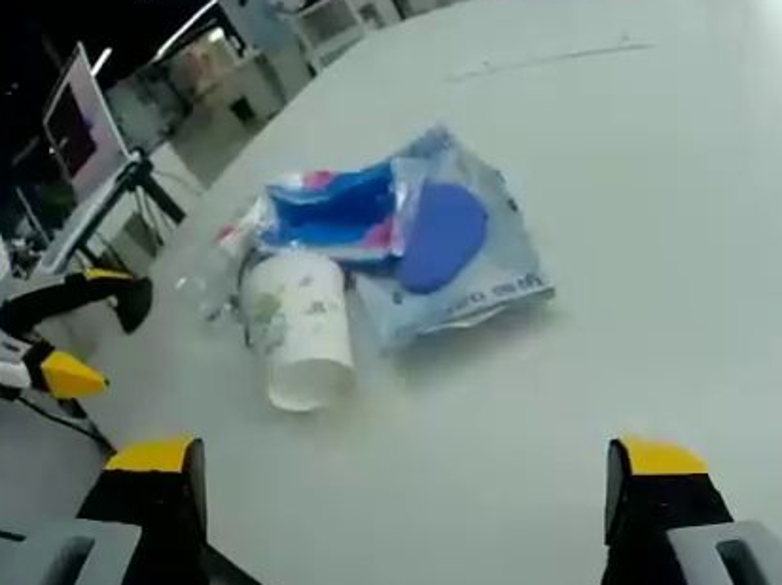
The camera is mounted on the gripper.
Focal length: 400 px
From end to end, how long is the paper cup? Reply in plain English. Answer: In the real world, the longest dimension of the paper cup is about 10.0 cm.
What's the range from the camera to the paper cup? Reply in plain English. Answer: Seen from the camera, the paper cup lies at a depth of 22.9 cm.
